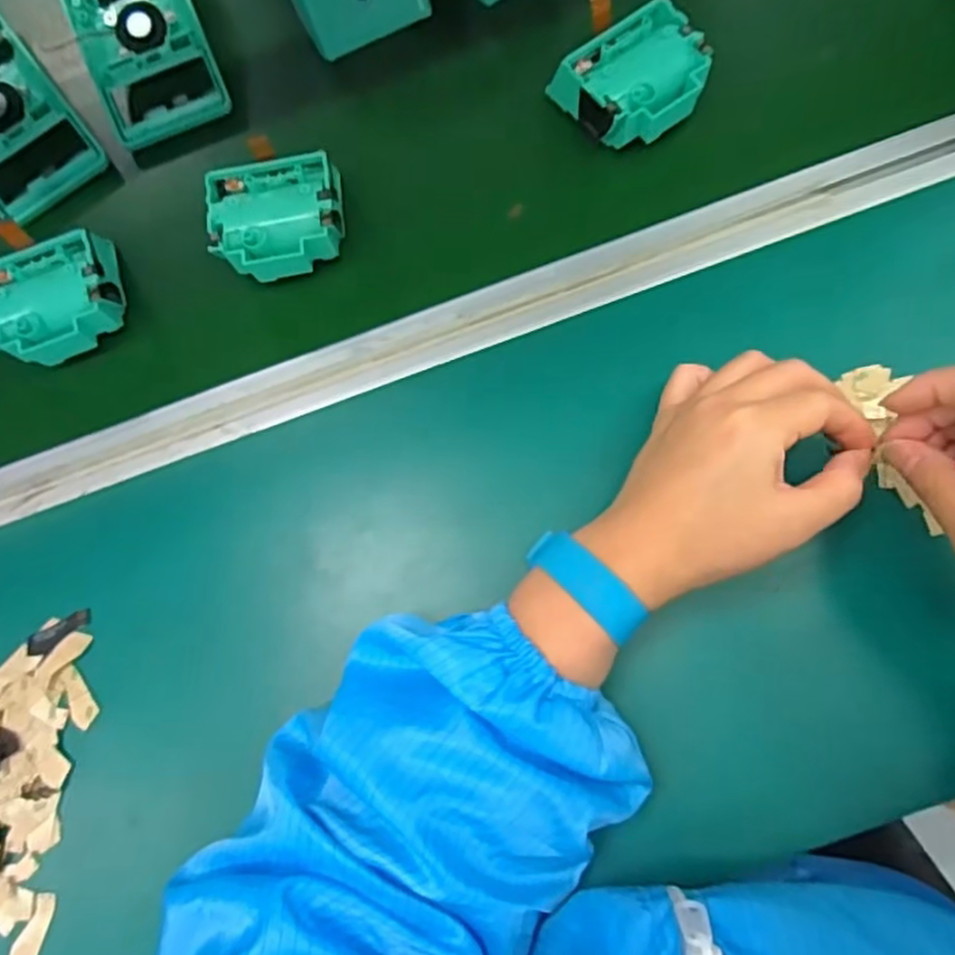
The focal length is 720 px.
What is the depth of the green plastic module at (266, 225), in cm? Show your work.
Opposite edges: (205, 220), (344, 220)
Physical size ≈ 8.5 cm
Size in pixels = 344 − 205 = 139 px
Distance from the camera = focal length × physical size ÷ size in pixels = 720 × 8.5 ÷ 139 = 44.0 cm
